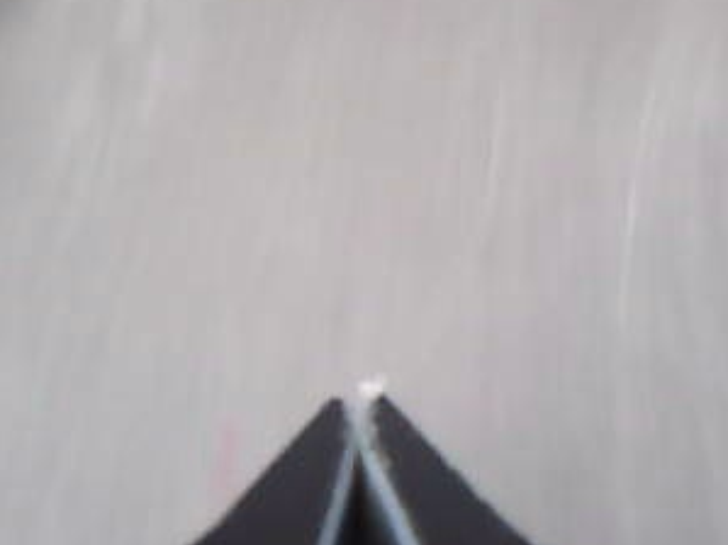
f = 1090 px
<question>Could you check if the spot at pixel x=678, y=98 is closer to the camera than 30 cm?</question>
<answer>no</answer>
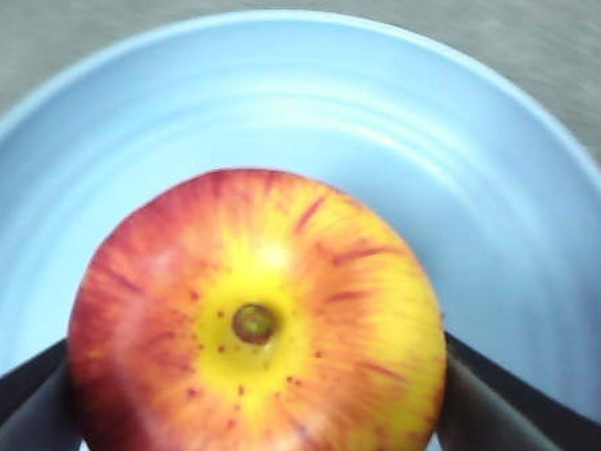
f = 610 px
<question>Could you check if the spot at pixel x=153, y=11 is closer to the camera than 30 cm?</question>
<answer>yes</answer>
